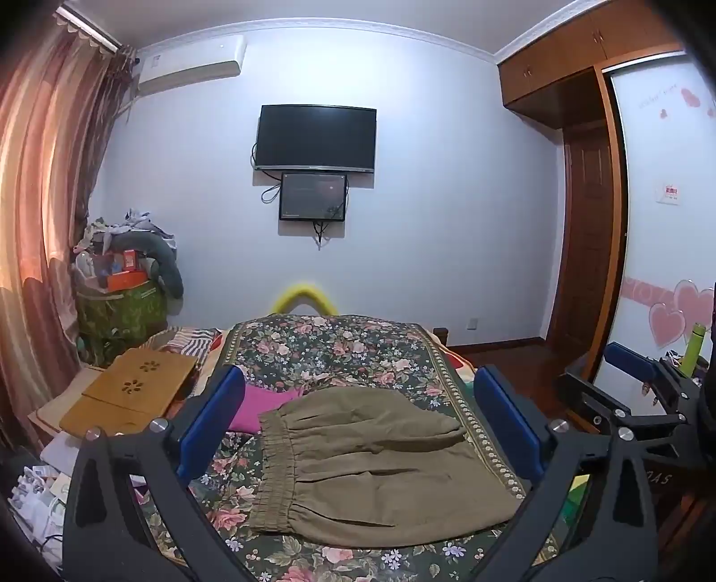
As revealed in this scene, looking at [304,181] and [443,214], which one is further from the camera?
[443,214]

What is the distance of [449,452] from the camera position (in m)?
0.44

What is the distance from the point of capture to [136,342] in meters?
1.19

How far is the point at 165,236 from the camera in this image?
1459 millimetres

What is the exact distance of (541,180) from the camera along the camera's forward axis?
1839 mm

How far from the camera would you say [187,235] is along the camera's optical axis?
5.043ft

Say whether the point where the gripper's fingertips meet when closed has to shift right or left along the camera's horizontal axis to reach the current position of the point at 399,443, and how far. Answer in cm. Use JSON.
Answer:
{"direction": "right", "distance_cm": 7.5}

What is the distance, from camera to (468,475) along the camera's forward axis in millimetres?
363

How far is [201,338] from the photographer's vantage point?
41.02 inches

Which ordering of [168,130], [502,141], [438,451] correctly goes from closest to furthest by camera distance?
[438,451]
[168,130]
[502,141]

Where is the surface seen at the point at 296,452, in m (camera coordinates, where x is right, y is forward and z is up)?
(-0.109, 0.404, -0.282)

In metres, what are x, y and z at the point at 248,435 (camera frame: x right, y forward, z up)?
(-0.254, 0.528, -0.335)

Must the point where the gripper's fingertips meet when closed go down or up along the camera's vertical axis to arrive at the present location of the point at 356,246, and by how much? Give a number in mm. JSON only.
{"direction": "up", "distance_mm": 304}

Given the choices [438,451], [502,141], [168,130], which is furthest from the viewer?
[502,141]

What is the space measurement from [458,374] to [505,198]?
5.463ft

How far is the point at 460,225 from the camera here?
1.82m

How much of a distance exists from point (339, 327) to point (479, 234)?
4.529ft

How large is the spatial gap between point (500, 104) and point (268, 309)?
2375mm

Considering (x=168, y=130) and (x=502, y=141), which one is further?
(x=502, y=141)

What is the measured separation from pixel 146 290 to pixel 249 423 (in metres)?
1.31

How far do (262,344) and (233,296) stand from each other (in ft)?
3.13

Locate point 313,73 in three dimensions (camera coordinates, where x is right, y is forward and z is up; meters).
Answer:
(-0.311, 1.407, 1.442)

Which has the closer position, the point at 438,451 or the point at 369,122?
the point at 438,451

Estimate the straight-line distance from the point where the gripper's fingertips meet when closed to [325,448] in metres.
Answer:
0.38

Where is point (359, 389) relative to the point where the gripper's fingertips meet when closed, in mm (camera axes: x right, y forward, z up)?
(-1, 498, -206)

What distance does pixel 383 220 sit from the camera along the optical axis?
1.73 metres

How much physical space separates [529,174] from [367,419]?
7.343 ft
